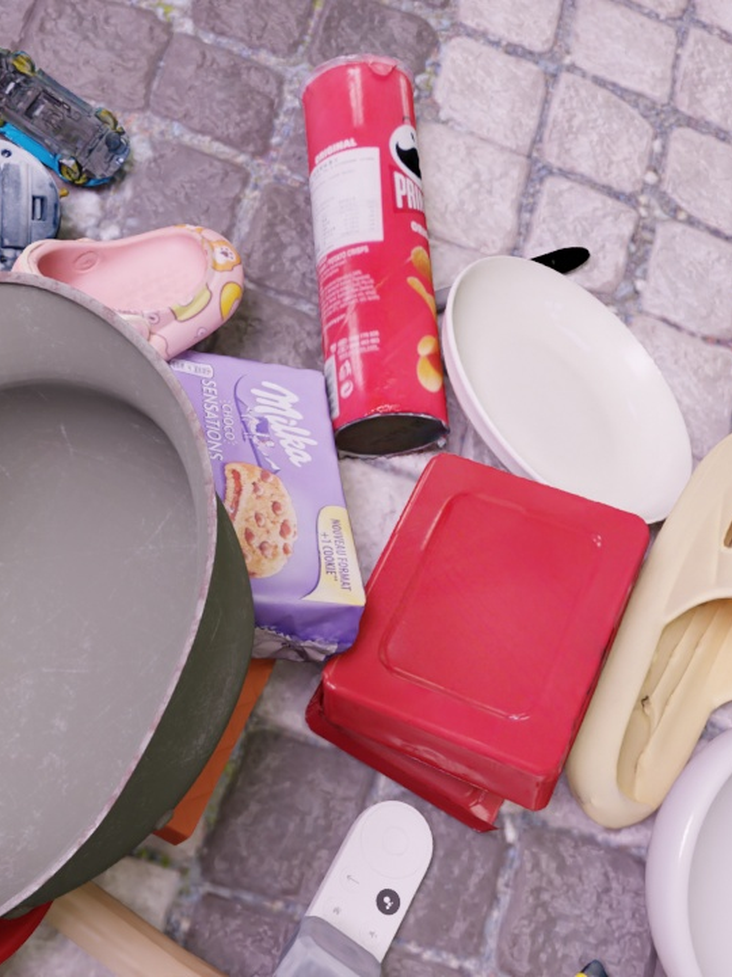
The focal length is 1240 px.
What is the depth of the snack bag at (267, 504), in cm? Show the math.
Endpoints: (237, 357), (326, 659)
Physical span ≈ 16.3 cm
Span in pixels = √((326 - 237)² + (659 - 357)²) = 315 px
Distance from the camera = focal length · physical span / span in pixels = 1240 · 16.3 / 315 = 64.2 cm
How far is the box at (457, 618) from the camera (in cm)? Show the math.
Endpoints: (536, 482), (414, 793)
Physical span ≈ 17.2 cm
Span in pixels = √((536 - 414)² + (793 - 482)²) = 334 px
Distance from the camera = focal length · physical span / span in pixels = 1240 · 17.2 / 334 = 63.9 cm
